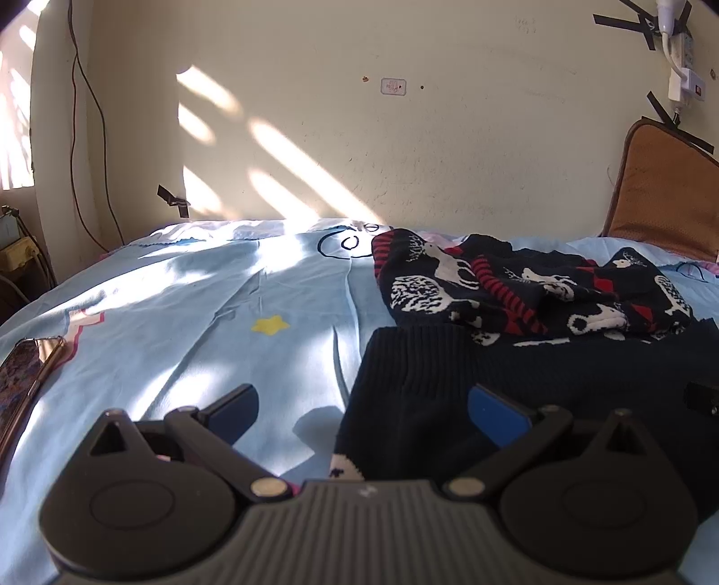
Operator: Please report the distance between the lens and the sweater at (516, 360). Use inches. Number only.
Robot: 7.6
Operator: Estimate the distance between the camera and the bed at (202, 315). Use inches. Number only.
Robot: 10.0
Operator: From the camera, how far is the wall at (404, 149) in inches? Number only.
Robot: 16.9
